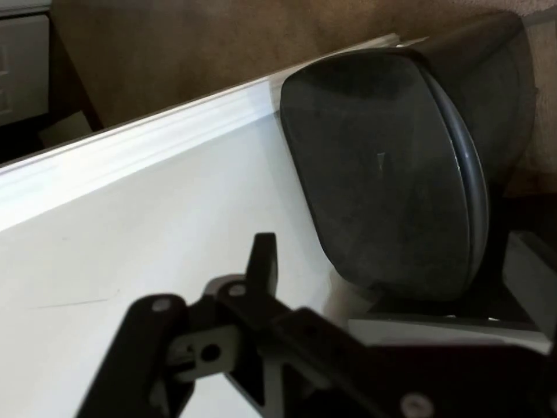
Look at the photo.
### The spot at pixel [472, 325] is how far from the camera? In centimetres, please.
66.7 cm

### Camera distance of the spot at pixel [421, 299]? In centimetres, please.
68.5 cm

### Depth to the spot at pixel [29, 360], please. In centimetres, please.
53.0 cm

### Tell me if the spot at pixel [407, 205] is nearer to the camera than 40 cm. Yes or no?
no

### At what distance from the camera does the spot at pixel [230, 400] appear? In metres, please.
0.716 m

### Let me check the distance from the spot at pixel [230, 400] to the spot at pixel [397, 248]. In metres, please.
0.376 m

